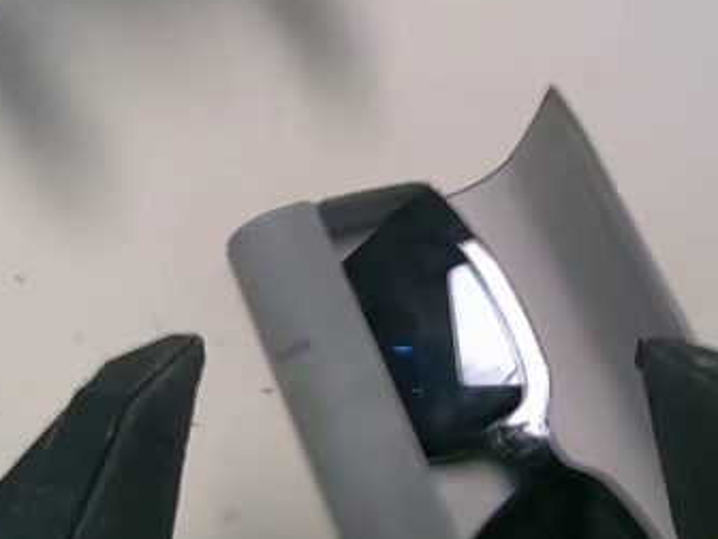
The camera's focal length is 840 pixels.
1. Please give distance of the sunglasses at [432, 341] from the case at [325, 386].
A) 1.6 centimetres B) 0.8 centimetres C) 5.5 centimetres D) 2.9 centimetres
D)
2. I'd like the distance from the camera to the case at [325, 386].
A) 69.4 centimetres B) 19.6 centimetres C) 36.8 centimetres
B)
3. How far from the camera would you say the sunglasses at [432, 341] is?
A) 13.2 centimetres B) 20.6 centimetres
B)
